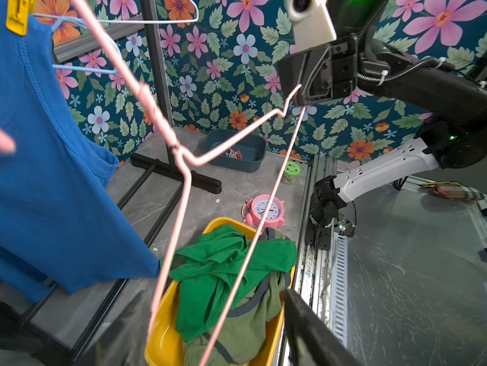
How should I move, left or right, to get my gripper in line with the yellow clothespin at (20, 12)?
left

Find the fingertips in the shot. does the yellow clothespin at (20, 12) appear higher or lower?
higher

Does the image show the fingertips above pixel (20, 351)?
yes

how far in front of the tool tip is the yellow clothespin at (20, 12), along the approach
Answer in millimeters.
161 mm

